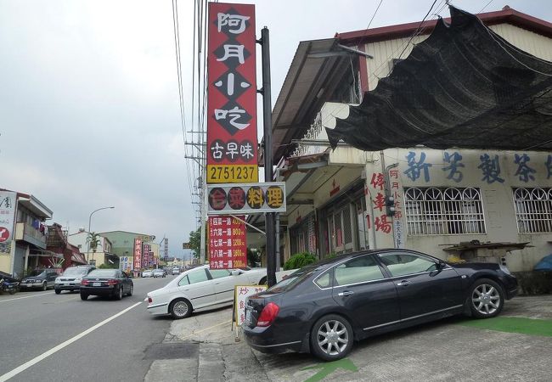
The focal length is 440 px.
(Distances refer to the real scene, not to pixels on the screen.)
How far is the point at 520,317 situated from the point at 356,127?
4675 millimetres

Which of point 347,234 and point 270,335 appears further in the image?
point 347,234

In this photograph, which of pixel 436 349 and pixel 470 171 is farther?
pixel 470 171

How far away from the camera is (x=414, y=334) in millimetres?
6641

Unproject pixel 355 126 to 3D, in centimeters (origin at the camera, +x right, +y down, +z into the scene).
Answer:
(169, -137, 941)

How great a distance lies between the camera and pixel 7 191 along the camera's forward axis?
33.9 m

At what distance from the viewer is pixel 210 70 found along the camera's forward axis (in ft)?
30.4

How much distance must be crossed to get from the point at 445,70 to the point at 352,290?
3.75 m

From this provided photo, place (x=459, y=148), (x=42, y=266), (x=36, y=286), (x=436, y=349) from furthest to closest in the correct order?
(x=42, y=266)
(x=36, y=286)
(x=459, y=148)
(x=436, y=349)

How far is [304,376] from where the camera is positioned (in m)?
5.61

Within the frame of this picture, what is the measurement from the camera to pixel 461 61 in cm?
667

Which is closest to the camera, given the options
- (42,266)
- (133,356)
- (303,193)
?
(133,356)

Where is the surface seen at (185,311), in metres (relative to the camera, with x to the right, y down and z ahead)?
(-2.61, 3.46, 12.72)

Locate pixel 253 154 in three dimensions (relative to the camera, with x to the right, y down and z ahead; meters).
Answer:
(-0.47, -0.75, 9.16)

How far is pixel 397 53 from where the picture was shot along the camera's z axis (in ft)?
41.9

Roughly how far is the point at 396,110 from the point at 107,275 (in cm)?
1523

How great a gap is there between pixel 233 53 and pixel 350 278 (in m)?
5.50

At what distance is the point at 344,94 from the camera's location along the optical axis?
46.3ft

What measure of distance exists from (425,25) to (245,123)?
653 cm

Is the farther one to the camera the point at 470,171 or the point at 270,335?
the point at 470,171

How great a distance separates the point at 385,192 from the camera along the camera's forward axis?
460 inches

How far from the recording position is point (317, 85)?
15.0 m

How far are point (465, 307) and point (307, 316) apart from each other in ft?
8.92
